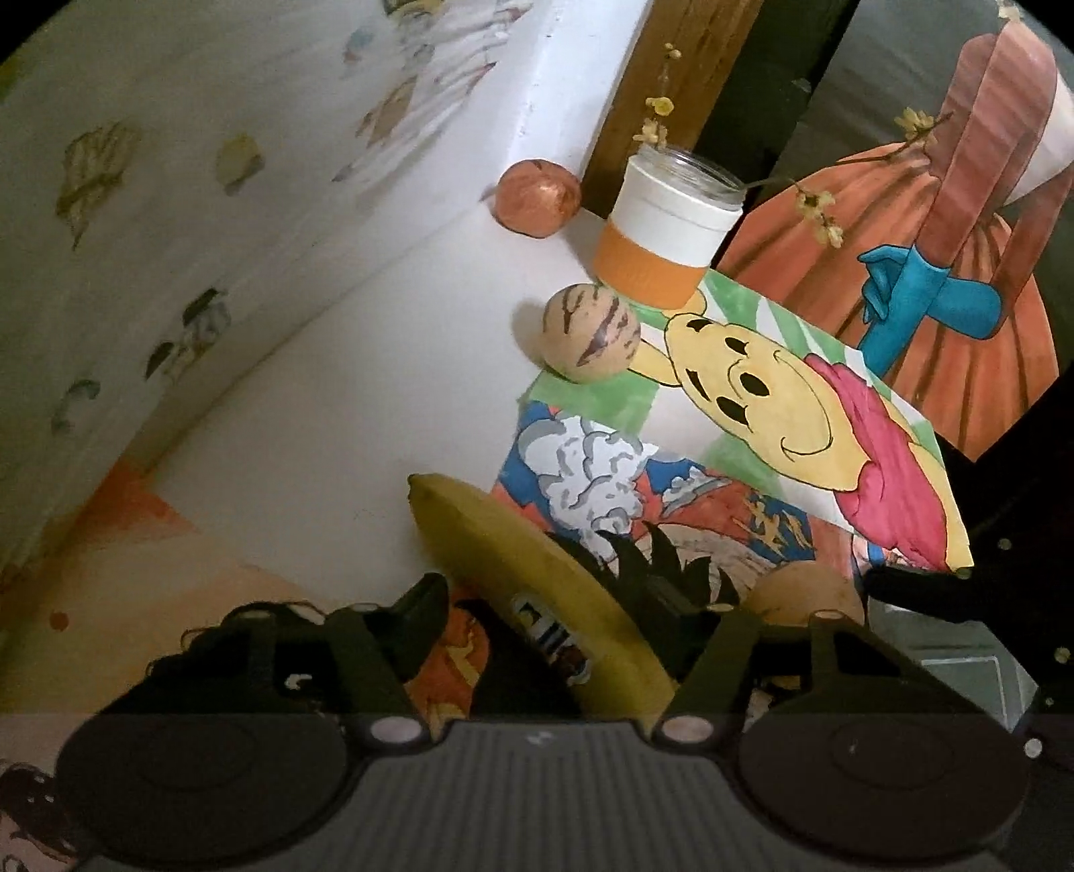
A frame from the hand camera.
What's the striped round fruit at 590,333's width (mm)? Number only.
48
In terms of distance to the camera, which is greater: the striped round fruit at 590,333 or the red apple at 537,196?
red apple
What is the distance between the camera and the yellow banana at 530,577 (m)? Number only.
0.148
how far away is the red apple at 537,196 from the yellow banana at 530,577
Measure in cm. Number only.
28.5
